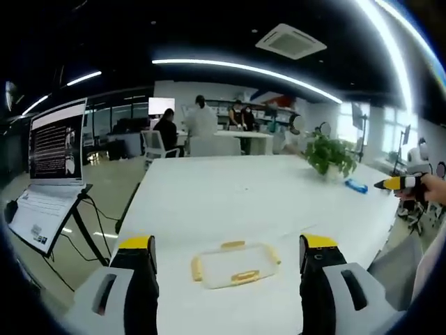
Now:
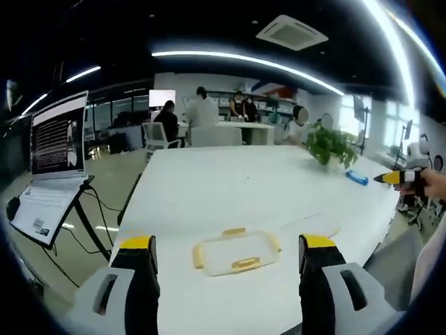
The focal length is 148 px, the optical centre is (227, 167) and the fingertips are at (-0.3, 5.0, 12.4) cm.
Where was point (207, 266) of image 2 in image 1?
[206, 279]
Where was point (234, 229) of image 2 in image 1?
[233, 242]
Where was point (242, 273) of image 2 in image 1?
[242, 285]
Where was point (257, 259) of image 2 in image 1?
[256, 272]
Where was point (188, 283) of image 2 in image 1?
[187, 294]
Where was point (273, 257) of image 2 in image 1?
[272, 270]
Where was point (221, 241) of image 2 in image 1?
[220, 254]
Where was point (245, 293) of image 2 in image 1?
[244, 305]
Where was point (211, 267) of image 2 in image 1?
[210, 280]
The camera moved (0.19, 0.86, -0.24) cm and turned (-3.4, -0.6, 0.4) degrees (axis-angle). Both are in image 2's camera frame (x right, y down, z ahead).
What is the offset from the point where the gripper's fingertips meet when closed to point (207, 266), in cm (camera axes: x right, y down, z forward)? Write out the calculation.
In image 1: (206, 279)
Lens distortion: too large to triangulate
Depth ≈ 26.1 cm
Right of the camera ≈ -4.3 cm
Down from the camera ≈ 20.9 cm
From the fingertips = (right, down, depth) − fingertips = (-4.3, 20.9, 26.1) − (-0.3, 5.0, 12.4) = (-4.0, 15.9, 13.7) cm
Between the fingers? no
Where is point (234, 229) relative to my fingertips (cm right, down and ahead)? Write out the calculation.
In image 1: (233, 242)
Lens distortion: small
Without the rotation = (233, 242) rotated by (3.4, 0.6, -0.4) degrees = (235, 231)
Disparity in y = 231 − 229 = 2 px, too small to triangulate
Depth ≈ 34.4 cm
Right of the camera ≈ 1.7 cm
Down from the camera ≈ 15.3 cm
From the fingertips = (right, down, depth) − fingertips = (1.7, 15.3, 34.4) − (-0.3, 5.0, 12.4) = (2.0, 10.3, 22.0) cm
Between the fingers? no
